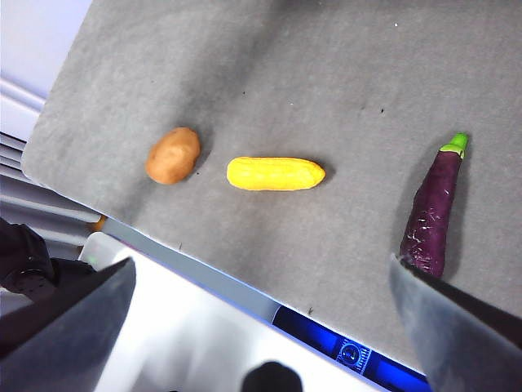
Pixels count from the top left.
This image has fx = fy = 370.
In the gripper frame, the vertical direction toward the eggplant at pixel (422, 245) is down.
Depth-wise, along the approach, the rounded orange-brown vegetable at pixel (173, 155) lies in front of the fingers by 407 mm.
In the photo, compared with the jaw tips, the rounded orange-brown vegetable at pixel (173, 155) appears higher.
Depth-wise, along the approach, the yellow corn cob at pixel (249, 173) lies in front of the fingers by 336 mm.
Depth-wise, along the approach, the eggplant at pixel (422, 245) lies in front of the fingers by 197 mm.
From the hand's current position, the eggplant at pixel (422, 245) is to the right.
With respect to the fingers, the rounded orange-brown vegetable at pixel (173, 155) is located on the left.
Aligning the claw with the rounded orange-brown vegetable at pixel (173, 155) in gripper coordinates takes 135 mm left and 66 mm down.
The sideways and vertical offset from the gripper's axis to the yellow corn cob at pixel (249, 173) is 23 mm left and 70 mm down.
